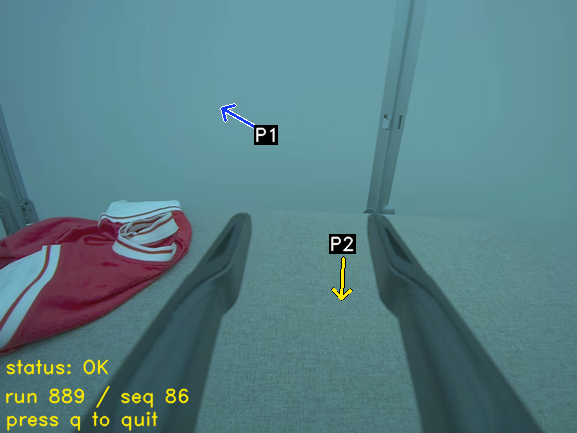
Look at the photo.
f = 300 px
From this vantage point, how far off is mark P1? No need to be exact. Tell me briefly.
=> Mark P1 sits about 29 inches away.
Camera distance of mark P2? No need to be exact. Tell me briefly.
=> I'd estimate 12 inches.
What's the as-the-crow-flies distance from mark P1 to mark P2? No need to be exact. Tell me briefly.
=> roughly 24 inches
